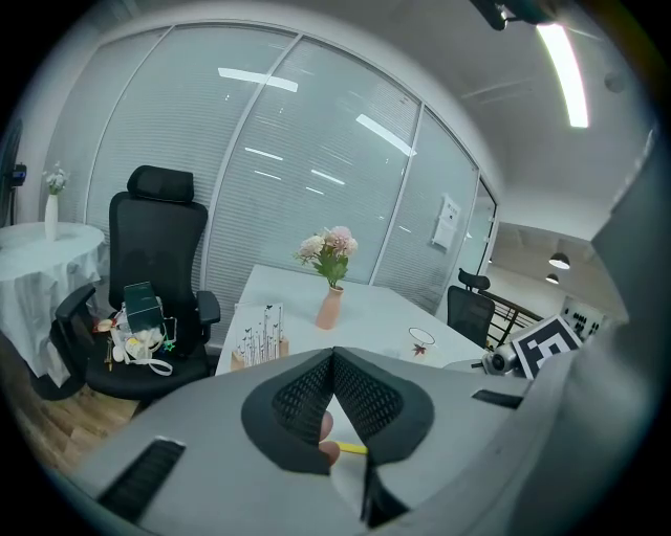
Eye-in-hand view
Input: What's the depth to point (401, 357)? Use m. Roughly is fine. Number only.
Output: 0.39
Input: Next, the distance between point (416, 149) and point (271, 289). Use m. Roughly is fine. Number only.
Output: 1.44
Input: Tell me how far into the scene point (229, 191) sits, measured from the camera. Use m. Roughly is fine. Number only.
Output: 0.71
